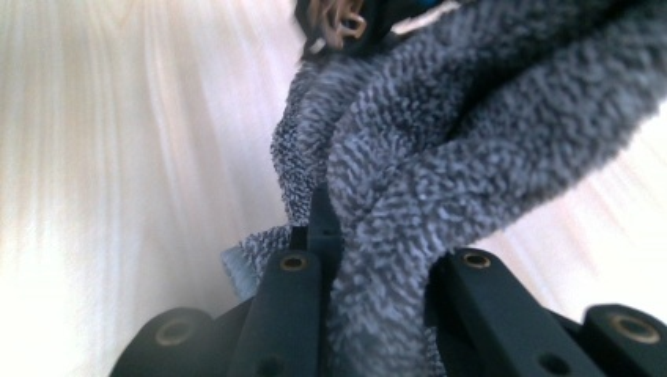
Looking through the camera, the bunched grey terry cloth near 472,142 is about 7.2 centimeters away.
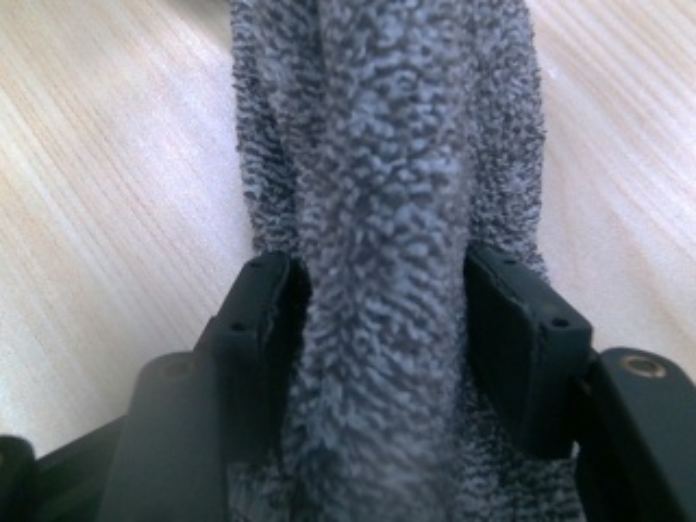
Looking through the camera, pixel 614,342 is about 12.3 centimeters away.
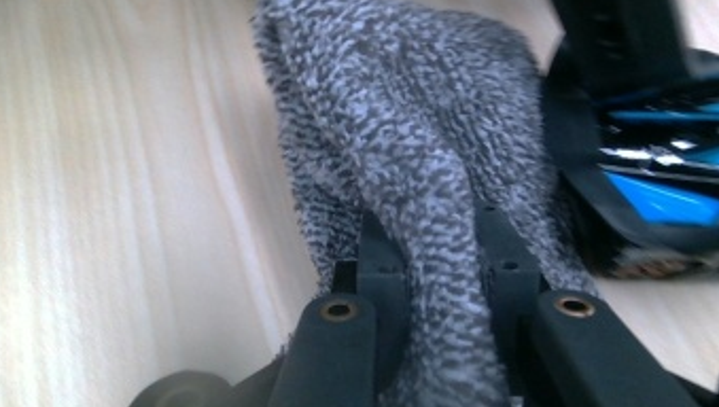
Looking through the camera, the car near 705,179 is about 11.1 centimeters away.
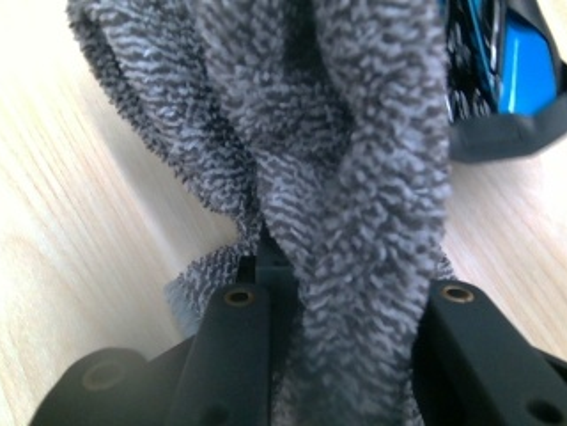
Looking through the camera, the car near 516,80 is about 10.8 centimeters away.
